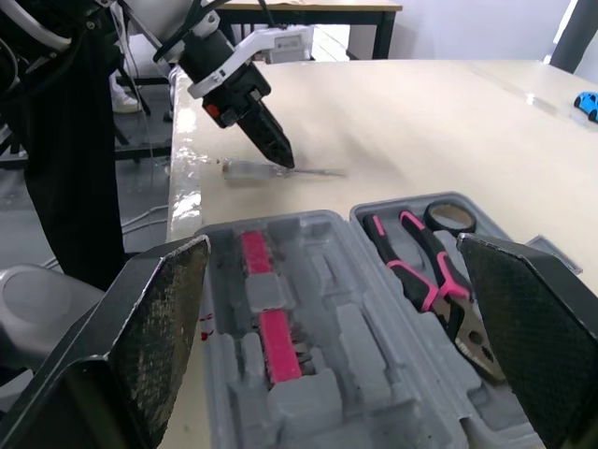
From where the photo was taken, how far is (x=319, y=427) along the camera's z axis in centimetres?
18.4

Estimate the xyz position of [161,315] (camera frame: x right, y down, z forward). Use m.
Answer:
(-0.026, 0.018, 0.069)

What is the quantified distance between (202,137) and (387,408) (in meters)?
0.36

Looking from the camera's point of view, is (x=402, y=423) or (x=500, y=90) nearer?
(x=402, y=423)

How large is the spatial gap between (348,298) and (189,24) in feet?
0.79

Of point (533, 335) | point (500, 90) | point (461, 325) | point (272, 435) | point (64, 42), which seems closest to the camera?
point (533, 335)

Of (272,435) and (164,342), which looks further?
(272,435)

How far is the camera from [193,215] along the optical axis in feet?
1.08

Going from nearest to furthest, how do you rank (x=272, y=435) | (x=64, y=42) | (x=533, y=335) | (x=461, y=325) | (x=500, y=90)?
1. (x=533, y=335)
2. (x=272, y=435)
3. (x=461, y=325)
4. (x=64, y=42)
5. (x=500, y=90)

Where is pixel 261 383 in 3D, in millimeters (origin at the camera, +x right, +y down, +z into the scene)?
(-20, 88, 198)

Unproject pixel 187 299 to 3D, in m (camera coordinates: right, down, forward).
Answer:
(-0.025, 0.018, 0.083)

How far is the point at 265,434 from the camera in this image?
18.1cm

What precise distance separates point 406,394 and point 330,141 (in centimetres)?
30.9

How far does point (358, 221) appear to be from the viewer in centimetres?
29.3

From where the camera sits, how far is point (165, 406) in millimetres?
69

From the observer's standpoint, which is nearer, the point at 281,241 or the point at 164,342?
the point at 164,342

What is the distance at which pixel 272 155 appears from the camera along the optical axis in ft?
1.20

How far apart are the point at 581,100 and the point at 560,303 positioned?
665mm

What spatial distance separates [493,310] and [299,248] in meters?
0.21

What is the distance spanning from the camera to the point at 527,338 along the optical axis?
7.2 cm

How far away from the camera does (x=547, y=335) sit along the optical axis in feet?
0.22

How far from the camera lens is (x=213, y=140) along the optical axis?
1.436 feet
